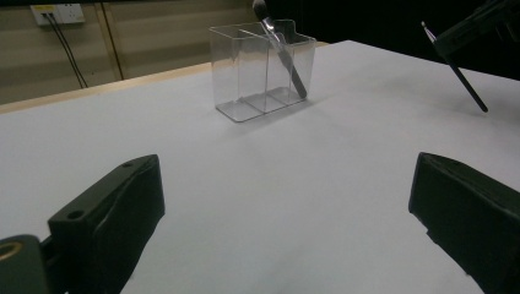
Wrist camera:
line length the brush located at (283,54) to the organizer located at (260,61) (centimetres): 3.5
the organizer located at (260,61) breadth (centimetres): 13.2
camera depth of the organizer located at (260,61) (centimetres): 30.1
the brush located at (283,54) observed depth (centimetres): 31.7
